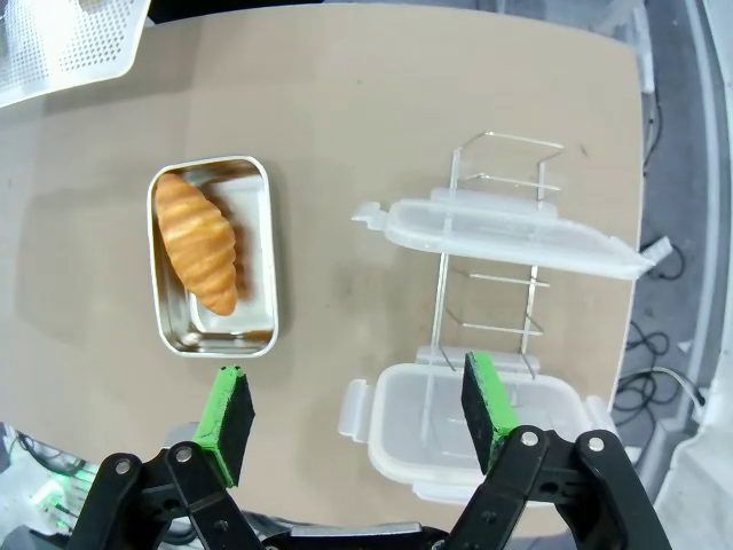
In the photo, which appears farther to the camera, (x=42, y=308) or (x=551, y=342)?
(x=42, y=308)

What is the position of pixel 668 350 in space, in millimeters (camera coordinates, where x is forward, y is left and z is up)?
(1275, -1119, -254)

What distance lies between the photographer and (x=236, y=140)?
0.41 metres

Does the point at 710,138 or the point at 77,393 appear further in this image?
the point at 710,138

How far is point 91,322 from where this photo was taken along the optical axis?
1.481ft

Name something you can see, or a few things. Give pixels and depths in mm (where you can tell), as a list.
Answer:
- croissant (197,241): 365 mm
- wire rack (441,298)

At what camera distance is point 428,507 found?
0.42m

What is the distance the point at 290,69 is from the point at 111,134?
246mm

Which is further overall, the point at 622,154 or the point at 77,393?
the point at 77,393

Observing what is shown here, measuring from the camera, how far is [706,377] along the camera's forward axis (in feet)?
3.93

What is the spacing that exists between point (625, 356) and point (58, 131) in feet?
5.51

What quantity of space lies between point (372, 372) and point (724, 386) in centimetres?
146.6

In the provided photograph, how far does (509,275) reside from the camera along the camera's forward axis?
40.1 centimetres

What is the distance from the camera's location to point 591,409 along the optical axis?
0.34 metres

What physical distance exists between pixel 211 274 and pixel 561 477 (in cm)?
35.8

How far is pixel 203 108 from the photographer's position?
0.42 metres

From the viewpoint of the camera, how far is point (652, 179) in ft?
4.05

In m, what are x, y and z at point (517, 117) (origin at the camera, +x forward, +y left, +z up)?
(0.389, -0.151, 0.171)
